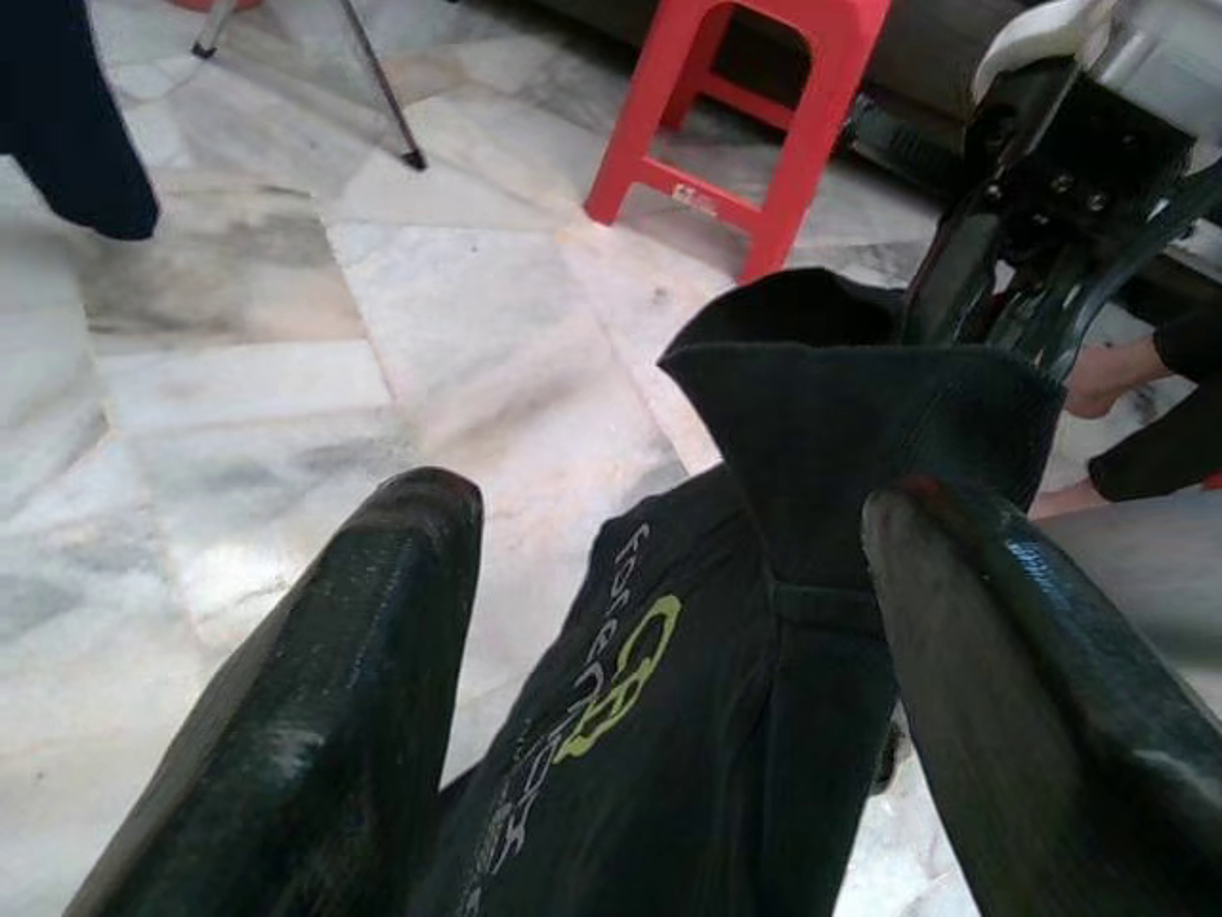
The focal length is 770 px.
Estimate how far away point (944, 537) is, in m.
0.080
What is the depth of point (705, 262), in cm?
121.7
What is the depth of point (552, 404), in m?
1.002
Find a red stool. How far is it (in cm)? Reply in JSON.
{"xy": [673, 75], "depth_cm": 100.8}
